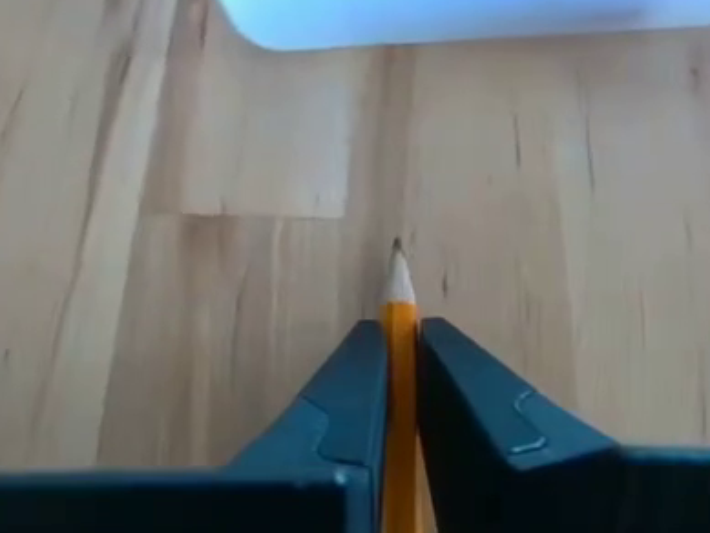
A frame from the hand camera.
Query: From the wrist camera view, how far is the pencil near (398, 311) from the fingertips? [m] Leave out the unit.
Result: 0.010
